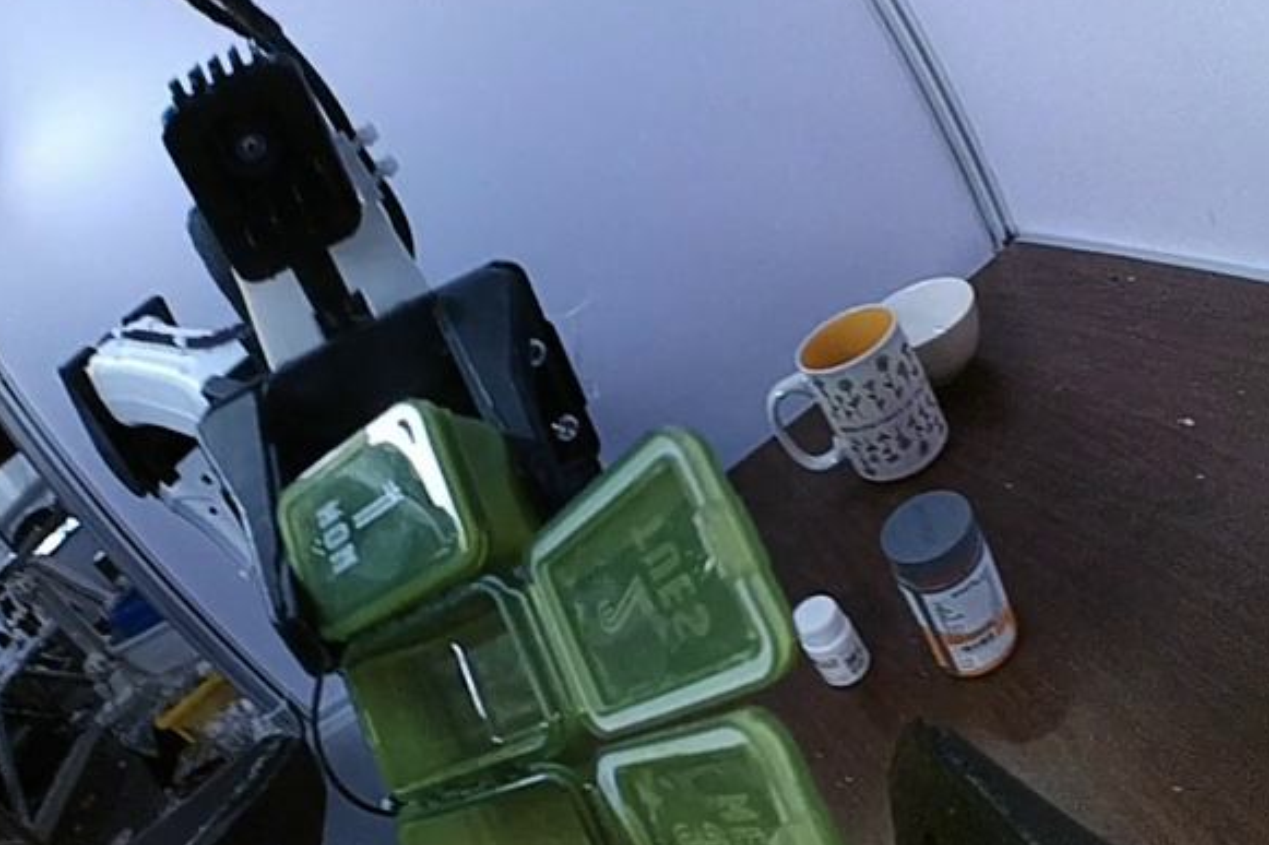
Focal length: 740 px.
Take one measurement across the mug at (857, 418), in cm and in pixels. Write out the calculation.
Actual span ≈ 13.3 cm
Edges: (814, 332), (888, 480)
Apparent span = √((888 − 814)² + (480 − 332)²) = 165 px
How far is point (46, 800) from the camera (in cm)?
251.7
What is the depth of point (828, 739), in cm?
39.9
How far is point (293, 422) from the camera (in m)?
0.174
